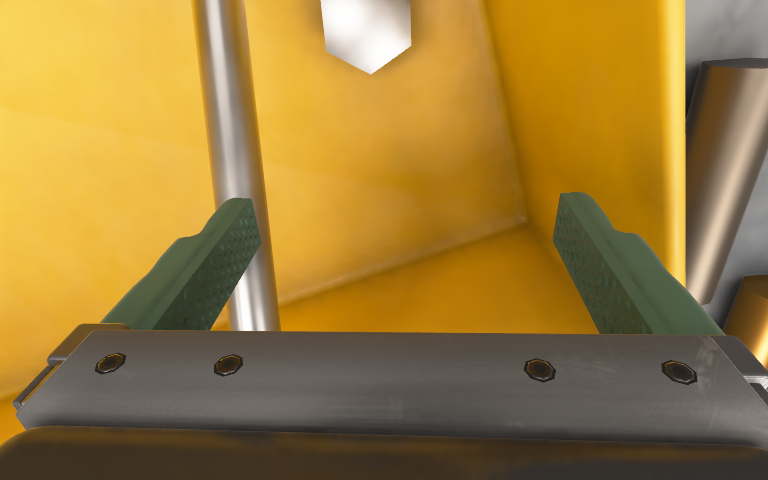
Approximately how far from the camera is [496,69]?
0.942 ft

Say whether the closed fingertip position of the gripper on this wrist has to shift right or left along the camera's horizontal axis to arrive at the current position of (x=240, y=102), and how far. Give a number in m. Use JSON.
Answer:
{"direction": "left", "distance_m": 0.067}

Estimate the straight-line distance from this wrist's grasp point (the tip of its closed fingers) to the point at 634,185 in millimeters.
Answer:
89

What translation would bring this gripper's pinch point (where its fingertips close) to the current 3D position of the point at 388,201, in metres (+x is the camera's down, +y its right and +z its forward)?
(-0.021, -0.003, 0.165)

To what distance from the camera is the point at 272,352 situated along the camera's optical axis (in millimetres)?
75

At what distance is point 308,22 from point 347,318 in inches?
7.74

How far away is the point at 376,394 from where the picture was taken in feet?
0.217

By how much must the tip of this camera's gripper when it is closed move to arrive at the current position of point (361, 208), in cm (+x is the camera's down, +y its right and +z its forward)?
(-1.6, -2.4, 16.6)

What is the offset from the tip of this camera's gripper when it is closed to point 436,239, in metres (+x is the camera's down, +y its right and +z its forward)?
(0.007, 0.035, 0.184)

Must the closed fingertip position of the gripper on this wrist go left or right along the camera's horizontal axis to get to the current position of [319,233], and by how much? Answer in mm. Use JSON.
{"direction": "left", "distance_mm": 56}

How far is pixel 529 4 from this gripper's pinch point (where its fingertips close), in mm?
126

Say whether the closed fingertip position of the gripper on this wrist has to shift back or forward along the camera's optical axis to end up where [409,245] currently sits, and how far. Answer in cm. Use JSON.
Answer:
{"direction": "forward", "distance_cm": 18.4}

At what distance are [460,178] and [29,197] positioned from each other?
11.97 inches

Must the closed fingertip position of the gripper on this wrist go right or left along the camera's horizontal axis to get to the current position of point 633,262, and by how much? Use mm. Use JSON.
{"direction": "right", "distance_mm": 58}

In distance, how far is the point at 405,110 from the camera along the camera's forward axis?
0.976 feet

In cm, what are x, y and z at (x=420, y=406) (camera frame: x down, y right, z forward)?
(2.4, 0.5, 6.4)

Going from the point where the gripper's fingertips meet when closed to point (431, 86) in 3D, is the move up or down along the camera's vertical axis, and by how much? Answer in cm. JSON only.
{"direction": "up", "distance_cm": 9.4}

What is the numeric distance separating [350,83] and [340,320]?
0.164m

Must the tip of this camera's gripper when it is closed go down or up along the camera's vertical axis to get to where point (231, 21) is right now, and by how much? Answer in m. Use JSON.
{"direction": "up", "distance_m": 0.083}

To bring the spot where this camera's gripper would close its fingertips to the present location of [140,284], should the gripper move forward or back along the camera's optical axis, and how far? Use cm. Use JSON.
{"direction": "back", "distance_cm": 4.7}
